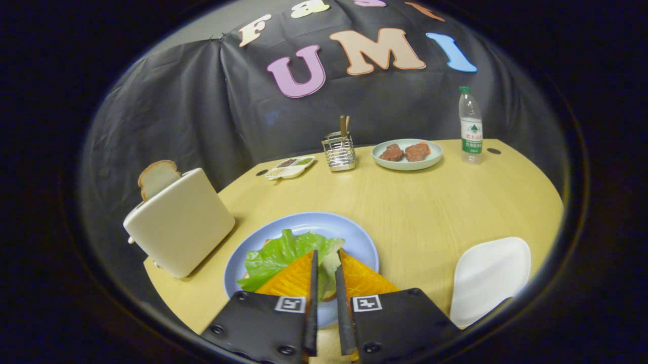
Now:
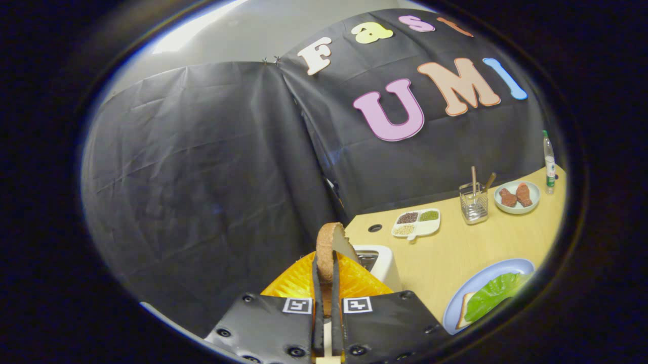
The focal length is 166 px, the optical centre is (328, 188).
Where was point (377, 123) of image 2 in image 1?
[284, 82]
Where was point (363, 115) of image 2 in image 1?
[273, 76]
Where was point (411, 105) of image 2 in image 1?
[315, 66]
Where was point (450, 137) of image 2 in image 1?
[351, 93]
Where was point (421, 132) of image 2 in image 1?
[323, 89]
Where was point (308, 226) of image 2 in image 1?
[215, 173]
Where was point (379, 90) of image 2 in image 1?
[290, 55]
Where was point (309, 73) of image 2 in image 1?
[240, 45]
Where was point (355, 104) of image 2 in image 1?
[268, 68]
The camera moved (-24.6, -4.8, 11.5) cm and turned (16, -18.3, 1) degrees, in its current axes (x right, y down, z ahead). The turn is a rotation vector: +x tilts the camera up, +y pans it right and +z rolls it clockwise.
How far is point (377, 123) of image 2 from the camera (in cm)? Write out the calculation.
In image 1: (284, 82)
Lens distortion: too large to triangulate
Depth by eye: about 76.9 cm
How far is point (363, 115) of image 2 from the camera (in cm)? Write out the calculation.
In image 1: (273, 76)
Lens distortion: too large to triangulate
Depth by eye: about 79.9 cm
